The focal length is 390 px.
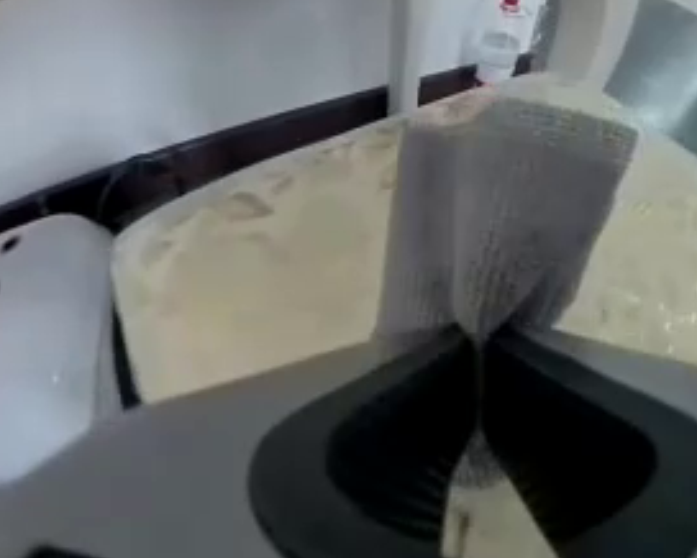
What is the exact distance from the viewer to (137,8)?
466 millimetres

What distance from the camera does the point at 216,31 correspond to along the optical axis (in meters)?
0.532

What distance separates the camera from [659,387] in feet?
0.212

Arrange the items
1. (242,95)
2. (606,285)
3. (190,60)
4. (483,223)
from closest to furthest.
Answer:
(483,223)
(606,285)
(190,60)
(242,95)

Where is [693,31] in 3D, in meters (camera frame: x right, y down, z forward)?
(1.722, -1.168, 1.156)

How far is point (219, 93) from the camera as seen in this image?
2.025 feet

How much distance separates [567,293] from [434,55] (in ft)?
2.569

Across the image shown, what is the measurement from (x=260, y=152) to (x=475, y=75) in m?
0.512

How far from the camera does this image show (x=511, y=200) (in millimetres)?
93

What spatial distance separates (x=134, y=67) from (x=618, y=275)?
26.42 inches

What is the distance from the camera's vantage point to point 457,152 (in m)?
0.095

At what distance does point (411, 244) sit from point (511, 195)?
1.27 inches

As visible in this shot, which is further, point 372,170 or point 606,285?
point 372,170

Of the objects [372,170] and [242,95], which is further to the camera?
[242,95]

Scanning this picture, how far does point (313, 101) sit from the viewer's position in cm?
68.9

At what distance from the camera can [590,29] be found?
251 mm

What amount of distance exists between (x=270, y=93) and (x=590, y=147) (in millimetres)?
667

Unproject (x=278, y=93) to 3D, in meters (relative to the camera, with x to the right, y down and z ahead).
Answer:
(-0.140, -0.316, 0.653)

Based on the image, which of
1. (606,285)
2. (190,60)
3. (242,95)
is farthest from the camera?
(242,95)

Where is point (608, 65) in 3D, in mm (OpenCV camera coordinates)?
(253, -203, 282)

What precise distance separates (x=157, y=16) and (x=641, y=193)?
64.1cm

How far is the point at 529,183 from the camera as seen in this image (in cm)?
9.0

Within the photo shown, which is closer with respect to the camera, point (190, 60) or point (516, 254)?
point (516, 254)
